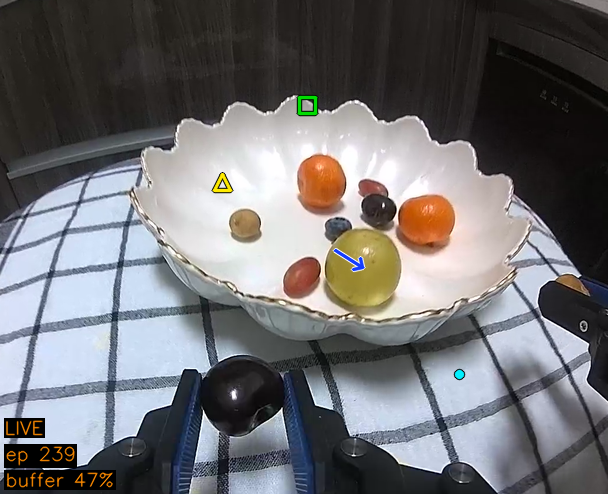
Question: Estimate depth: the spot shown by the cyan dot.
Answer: Approximately 0.199 meters.

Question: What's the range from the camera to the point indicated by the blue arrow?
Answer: Approximately 0.206 meters.

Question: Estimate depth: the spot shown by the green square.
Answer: Approximately 0.355 meters.

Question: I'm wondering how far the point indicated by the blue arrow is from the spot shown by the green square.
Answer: Approximately 0.219 meters.

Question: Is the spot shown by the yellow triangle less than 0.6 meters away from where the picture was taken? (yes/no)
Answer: Yes.

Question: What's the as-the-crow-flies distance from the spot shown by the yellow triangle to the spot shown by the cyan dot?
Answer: Approximately 0.242 meters.

